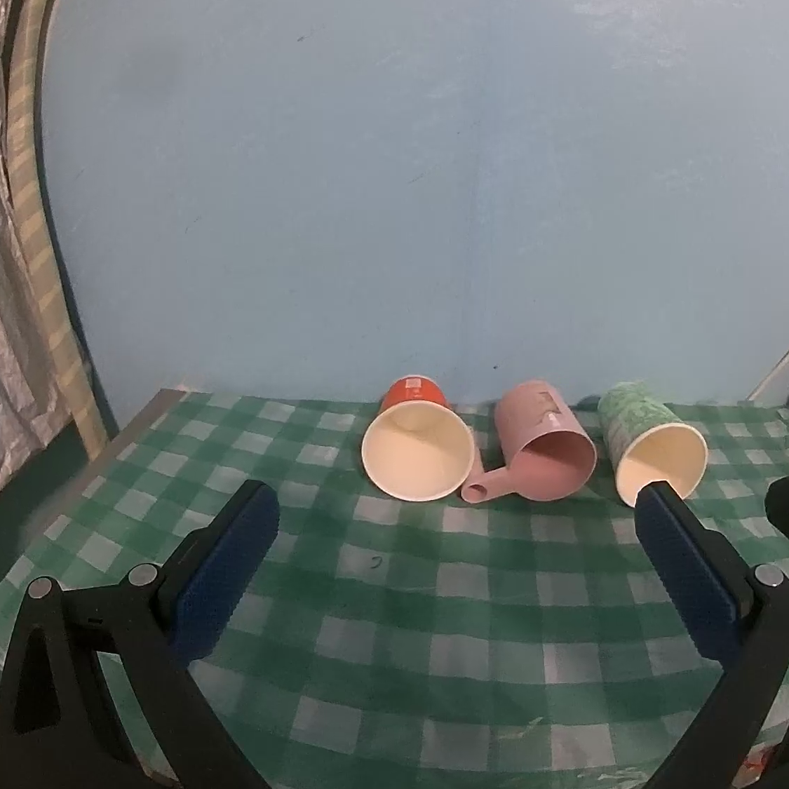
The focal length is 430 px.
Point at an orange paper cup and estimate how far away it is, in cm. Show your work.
Pixel: (420, 449)
Endpoints: (381, 402), (449, 493)
Apparent size = sqrt((449 - 381)^2 + (493 - 402)^2) = 114 px
Actual size: about 9.4 cm
Distance = focal length * actual size / apparent size = 430 * 9.4 / 114 = 35.5 cm
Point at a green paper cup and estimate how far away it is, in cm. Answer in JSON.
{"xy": [658, 452], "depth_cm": 37.4}
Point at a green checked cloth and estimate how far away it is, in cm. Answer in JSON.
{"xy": [506, 645], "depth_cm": 22.2}
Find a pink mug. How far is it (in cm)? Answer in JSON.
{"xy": [548, 452], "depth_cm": 37.1}
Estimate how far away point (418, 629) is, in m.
0.229
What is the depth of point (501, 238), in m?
0.417
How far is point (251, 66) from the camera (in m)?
0.326
